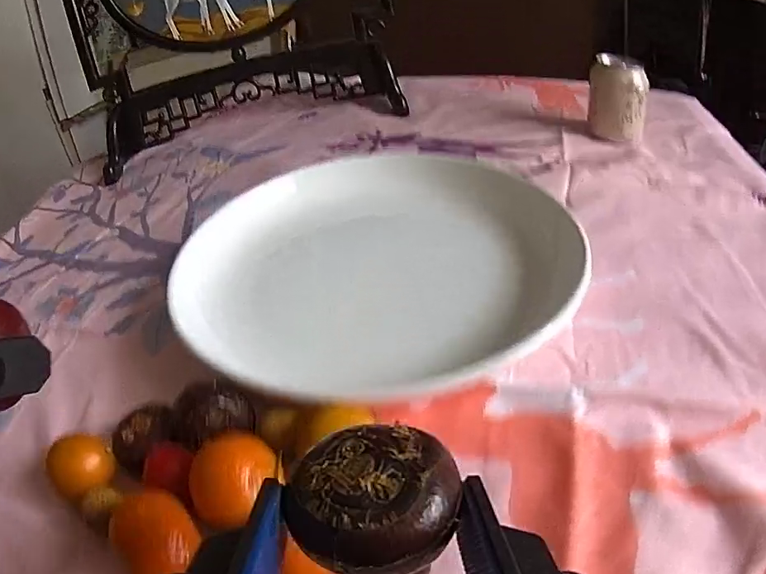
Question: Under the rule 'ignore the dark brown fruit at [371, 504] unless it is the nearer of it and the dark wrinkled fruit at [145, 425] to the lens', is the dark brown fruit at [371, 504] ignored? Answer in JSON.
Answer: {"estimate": "no"}

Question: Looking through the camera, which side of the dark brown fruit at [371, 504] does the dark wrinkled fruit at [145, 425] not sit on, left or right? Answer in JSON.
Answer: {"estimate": "right"}

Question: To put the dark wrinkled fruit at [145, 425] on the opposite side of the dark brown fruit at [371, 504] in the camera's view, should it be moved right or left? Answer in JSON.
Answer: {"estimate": "right"}

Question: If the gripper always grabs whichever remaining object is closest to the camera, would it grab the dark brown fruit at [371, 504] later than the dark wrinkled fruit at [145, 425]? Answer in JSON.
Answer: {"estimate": "no"}

